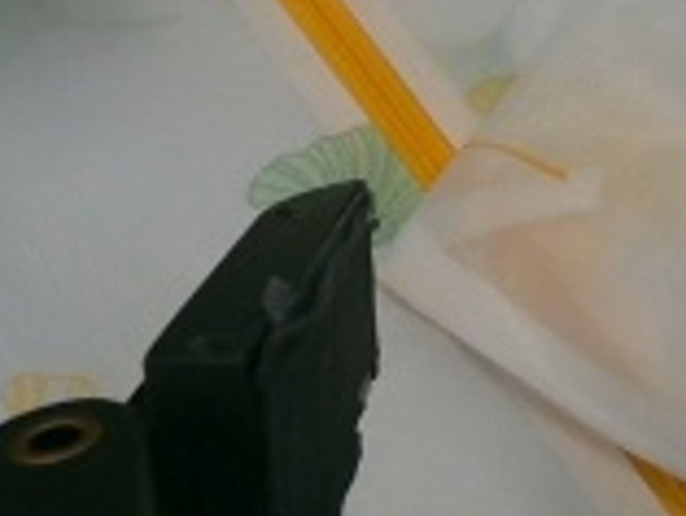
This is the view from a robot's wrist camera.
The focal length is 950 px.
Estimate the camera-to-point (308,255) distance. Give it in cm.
Depth: 8.8 centimetres.
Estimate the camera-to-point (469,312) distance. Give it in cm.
Depth: 18.0 centimetres.
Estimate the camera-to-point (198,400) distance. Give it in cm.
Depth: 7.3 centimetres.
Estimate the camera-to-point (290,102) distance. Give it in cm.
Depth: 21.6 centimetres.
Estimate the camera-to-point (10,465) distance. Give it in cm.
Depth: 7.1 centimetres.
